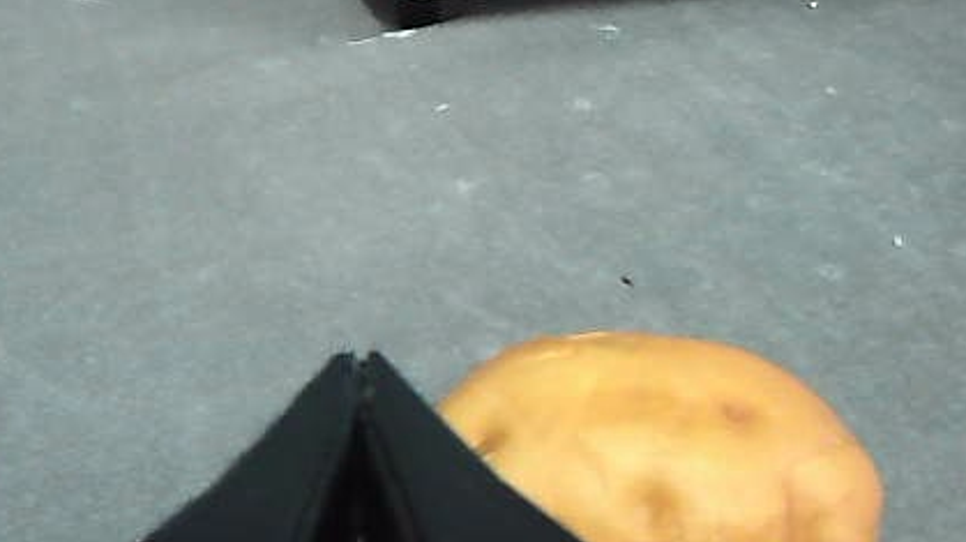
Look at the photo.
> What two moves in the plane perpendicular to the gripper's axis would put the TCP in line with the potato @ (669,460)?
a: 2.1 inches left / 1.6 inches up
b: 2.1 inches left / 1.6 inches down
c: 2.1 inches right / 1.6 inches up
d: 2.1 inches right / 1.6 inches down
d: 2.1 inches right / 1.6 inches down
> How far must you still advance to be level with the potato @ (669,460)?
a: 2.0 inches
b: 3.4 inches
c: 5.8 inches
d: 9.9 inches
a: 2.0 inches
